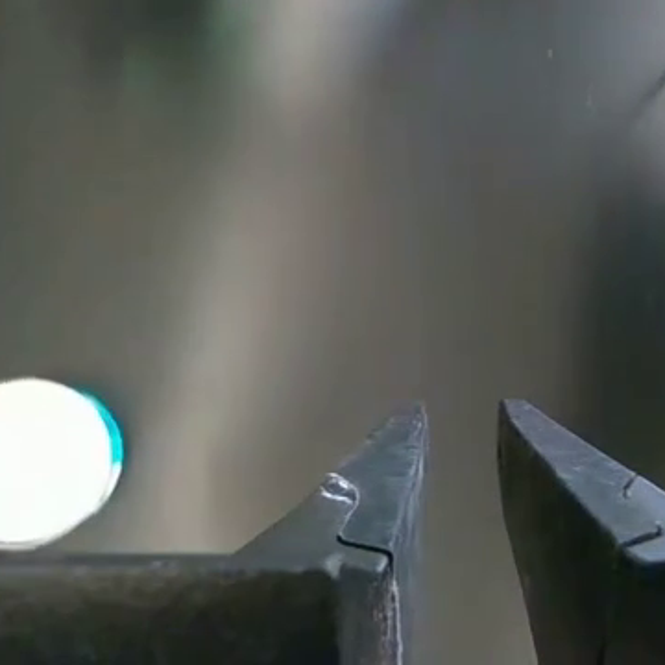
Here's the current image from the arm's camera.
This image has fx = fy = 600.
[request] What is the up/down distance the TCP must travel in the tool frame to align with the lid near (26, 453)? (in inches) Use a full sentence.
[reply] Seen from the wrist camera, the lid near (26, 453) sits off the gripper axis vertically, at 4.5 inches down.
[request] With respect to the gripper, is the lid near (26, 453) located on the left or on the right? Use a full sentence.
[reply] To center on the lid near (26, 453), the arm must translate left.
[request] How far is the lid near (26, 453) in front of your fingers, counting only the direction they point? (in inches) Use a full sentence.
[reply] In the gripper's forward direction, the gap from the tips to the lid near (26, 453) measures 6.8 inches.
